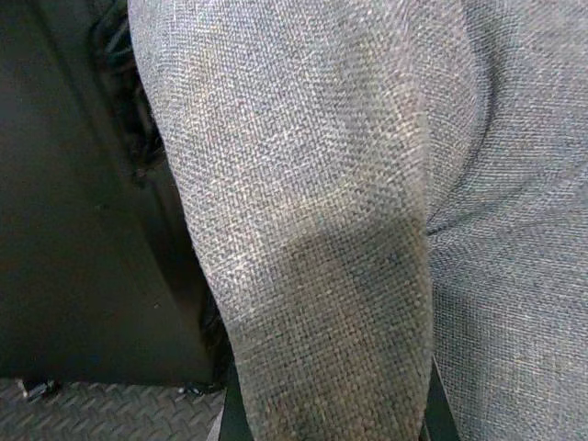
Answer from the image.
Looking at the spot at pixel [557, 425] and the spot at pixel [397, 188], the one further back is the spot at pixel [557, 425].
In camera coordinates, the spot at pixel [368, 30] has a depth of 2.4 in.
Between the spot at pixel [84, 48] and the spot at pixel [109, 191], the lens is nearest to the spot at pixel [84, 48].
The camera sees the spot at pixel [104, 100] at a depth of 9.2 in.
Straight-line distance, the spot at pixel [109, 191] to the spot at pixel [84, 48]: 3.5 in.
